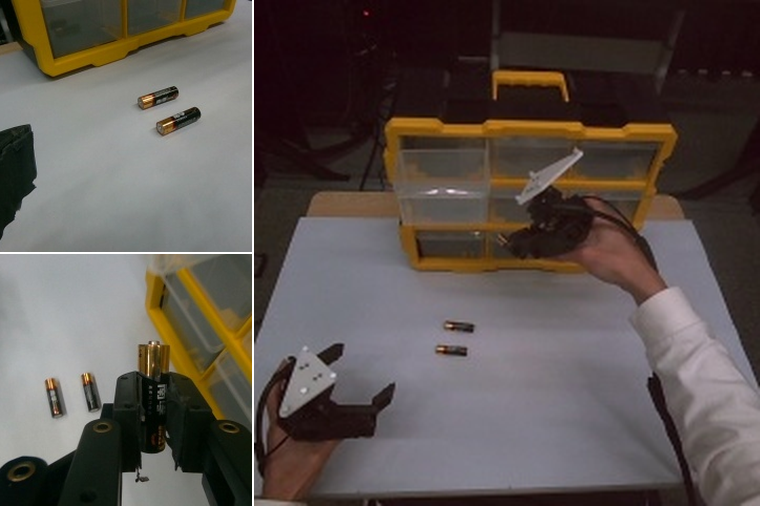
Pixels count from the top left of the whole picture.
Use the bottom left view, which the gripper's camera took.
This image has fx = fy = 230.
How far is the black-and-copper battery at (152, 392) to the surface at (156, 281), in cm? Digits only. 22.3
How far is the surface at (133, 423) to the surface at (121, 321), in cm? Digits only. 28.4
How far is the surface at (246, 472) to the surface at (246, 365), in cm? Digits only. 15.5
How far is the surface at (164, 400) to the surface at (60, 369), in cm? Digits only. 24.1
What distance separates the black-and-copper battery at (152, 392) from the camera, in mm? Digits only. 92
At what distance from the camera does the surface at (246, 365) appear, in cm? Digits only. 18.5
